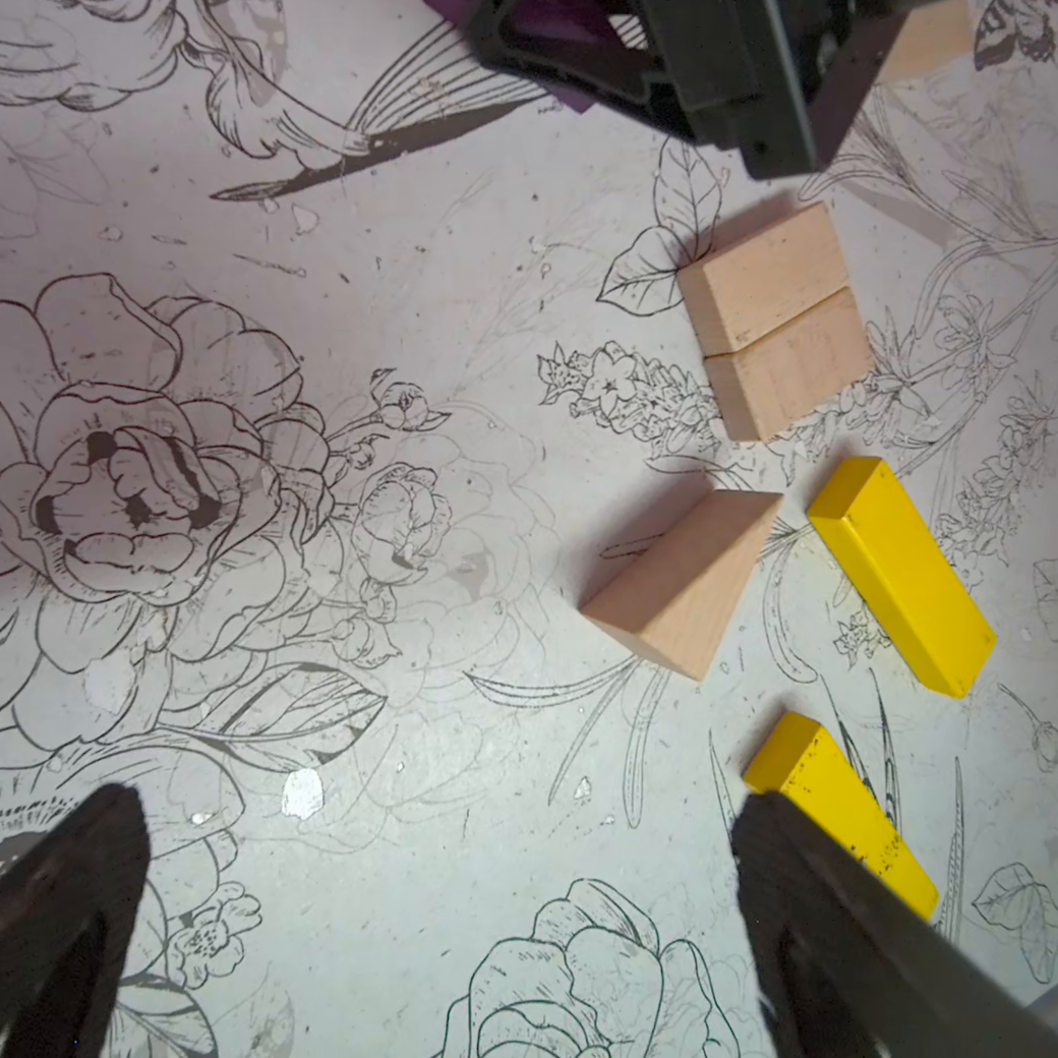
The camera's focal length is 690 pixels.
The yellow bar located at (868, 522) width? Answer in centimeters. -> 3.4 cm
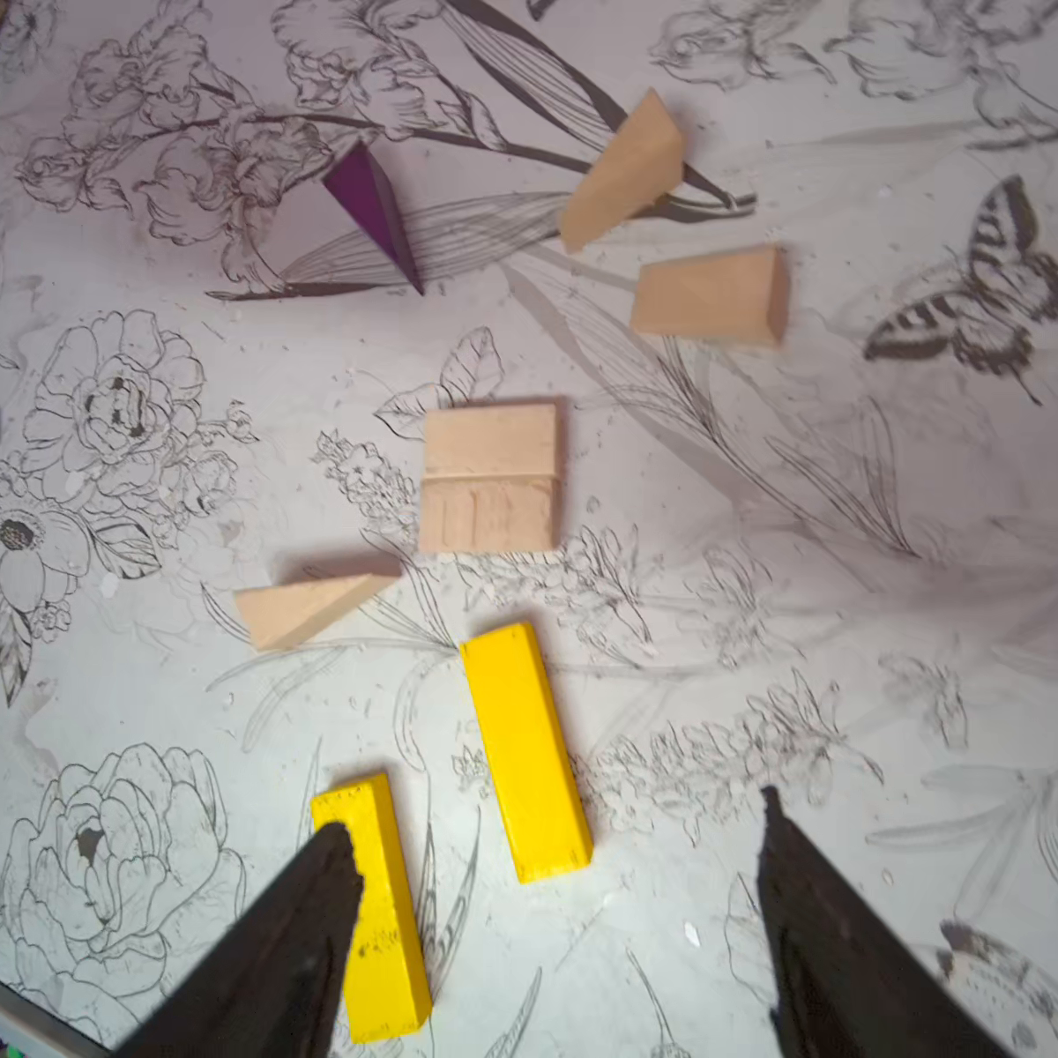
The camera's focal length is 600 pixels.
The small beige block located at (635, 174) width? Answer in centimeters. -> 3.2 cm
